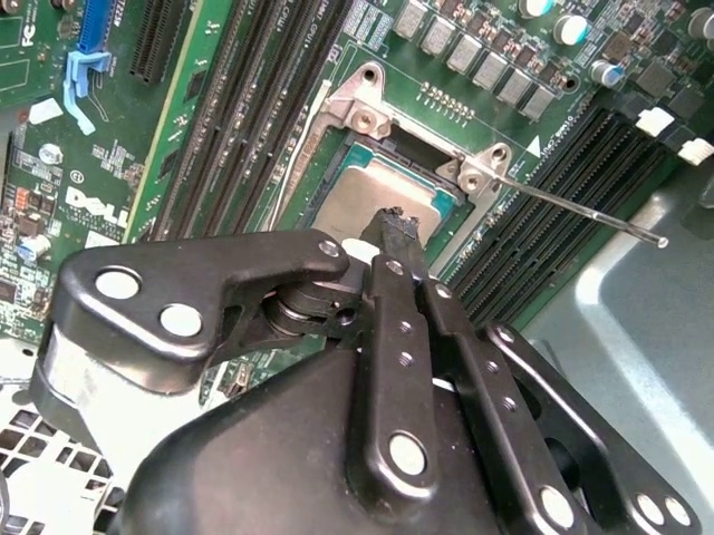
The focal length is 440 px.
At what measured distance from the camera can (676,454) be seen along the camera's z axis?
128 millimetres

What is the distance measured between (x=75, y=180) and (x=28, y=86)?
2.12 inches

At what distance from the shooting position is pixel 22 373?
0.248 meters

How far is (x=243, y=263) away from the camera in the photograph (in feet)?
0.292

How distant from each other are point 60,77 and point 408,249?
0.121m

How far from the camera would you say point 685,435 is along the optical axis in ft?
0.424

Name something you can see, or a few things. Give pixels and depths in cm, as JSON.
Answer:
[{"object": "cpu", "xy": [362, 200], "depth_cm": 16.6}]

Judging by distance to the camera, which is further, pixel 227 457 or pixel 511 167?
pixel 511 167

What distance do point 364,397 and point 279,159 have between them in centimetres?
11.5

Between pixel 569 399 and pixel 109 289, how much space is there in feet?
0.328

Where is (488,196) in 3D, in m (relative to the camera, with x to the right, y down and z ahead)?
(0.051, -0.027, 0.172)

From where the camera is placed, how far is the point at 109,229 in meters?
0.183

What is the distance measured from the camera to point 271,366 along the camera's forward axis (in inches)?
8.80

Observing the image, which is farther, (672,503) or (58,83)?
(58,83)

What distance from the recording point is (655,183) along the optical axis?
17.1 cm

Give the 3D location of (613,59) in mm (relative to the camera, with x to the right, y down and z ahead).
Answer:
(86, -69, 146)

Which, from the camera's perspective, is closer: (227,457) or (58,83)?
(227,457)

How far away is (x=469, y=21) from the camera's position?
0.460 feet
